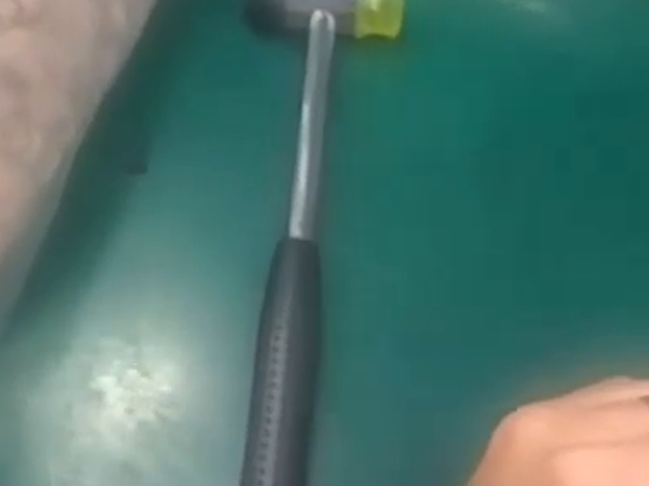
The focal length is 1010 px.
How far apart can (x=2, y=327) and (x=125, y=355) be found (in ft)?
0.159

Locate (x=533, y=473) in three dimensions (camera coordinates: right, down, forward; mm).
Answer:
(47, 52, 231)

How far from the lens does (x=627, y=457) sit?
221 millimetres

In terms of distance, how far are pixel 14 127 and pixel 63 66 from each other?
29 millimetres

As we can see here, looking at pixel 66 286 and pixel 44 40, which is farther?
pixel 66 286

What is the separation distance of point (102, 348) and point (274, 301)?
71mm

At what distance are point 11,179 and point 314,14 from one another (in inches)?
6.12

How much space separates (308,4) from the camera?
44.6 cm

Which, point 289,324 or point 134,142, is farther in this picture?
point 134,142

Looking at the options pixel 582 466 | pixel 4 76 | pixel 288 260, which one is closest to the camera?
pixel 582 466

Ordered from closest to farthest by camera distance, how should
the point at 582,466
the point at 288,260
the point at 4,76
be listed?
the point at 582,466 → the point at 4,76 → the point at 288,260

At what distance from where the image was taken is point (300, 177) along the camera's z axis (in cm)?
40.5

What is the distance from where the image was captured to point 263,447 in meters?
0.349

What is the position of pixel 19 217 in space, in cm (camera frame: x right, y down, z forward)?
(-11.2, -0.9, 36.9)

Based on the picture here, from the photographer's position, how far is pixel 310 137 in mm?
417

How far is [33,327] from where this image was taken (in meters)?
0.382

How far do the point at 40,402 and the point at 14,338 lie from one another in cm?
2.7

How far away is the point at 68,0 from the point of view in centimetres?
35.9

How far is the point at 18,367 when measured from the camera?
378mm

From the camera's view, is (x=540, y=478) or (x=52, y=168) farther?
(x=52, y=168)

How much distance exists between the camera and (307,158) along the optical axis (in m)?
0.408

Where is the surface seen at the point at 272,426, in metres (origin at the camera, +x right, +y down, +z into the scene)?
(-0.018, 0.064, 0.353)

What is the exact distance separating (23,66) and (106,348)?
0.113m
